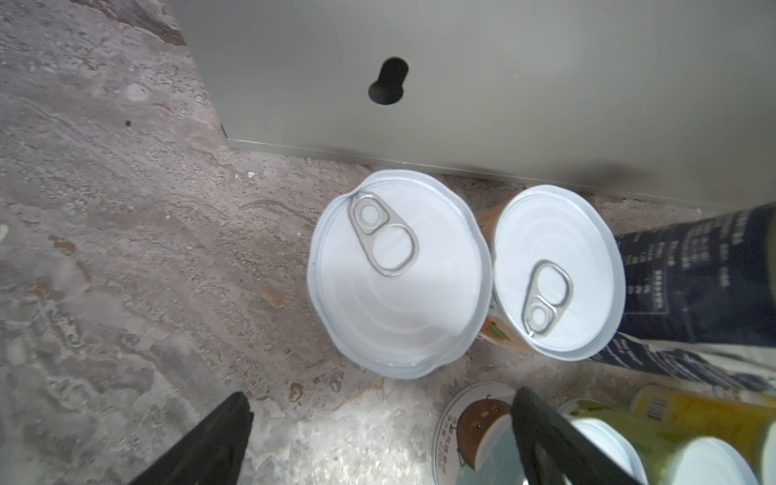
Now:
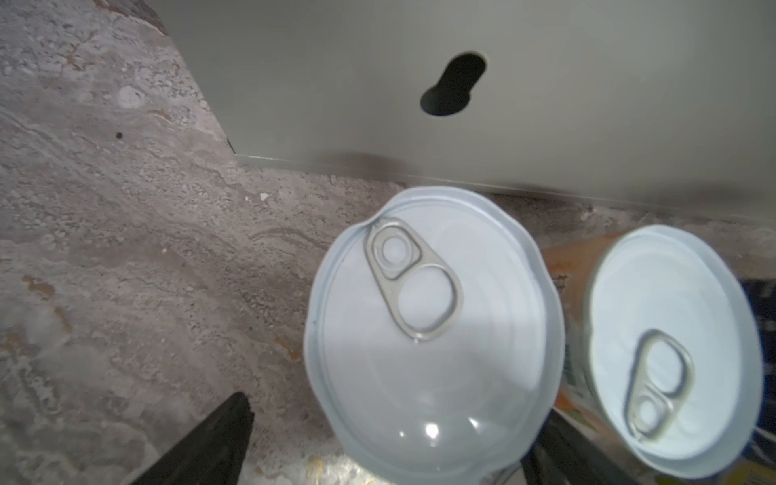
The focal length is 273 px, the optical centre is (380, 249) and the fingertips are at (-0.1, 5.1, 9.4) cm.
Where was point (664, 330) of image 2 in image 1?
[552, 260]
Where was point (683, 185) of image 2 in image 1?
[591, 166]
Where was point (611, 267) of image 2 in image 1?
[512, 216]
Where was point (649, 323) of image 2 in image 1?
[541, 256]
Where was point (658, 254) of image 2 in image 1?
[549, 206]
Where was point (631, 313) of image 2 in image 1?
[528, 249]
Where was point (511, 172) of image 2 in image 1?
[453, 155]
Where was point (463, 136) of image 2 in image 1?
[408, 123]
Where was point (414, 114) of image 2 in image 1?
[368, 105]
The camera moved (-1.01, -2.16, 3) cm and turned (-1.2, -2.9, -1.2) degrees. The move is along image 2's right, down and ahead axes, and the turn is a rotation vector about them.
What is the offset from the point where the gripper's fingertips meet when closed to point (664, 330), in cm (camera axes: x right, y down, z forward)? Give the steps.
In image 1: (552, 260)
Lens distortion: small
Without the rotation = (552, 260) rotated by (1.2, 2.9, 1.2) degrees = (572, 258)
Shift in x = 572 − 664 = -92 px
Pixels from centre = 572 − 380 = 192 px
Depth = (focal length × move right − pixels from centre × move ahead) ÷ shift = (273 × (-1.01) − 192 × 3) ÷ (-92) = (-275.73 − 576) ÷ (-92) = -851.73 ÷ (-92) = 9.3 cm
Right of the camera ≈ 9.7 cm
Down from the camera ≈ 2.5 cm
Offset = (right, down, depth) − fingertips = (9.7, 2.5, 9.3) − (-0.1, 5.1, 9.4) = (9.8, -2.6, -0.1) cm
If I closed now, would that point be between the fingertips? no
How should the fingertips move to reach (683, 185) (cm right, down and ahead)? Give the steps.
In image 1: (591, 166)
Lens distortion: small
Without the rotation = (591, 166) rotated by (1.2, 2.9, 1.2) degrees = (617, 161)
Shift in x = 617 − 683 = -66 px
Pixels from centre = 617 − 380 = 237 px
Depth = (focal length × move right − pixels from centre × move ahead) ÷ shift = (273 × (-1.01) − 237 × 3) ÷ (-66) = (-275.73 − 711) ÷ (-66) = -986.73 ÷ (-66) = 15.0 cm
Right of the camera ≈ 16.7 cm
Down from the camera ≈ -3.3 cm
Offset = (right, down, depth) − fingertips = (16.7, -3.3, 15.0) − (-0.1, 5.1, 9.4) = (16.8, -8.4, 5.6) cm
If I closed now, would that point be between the fingertips? no
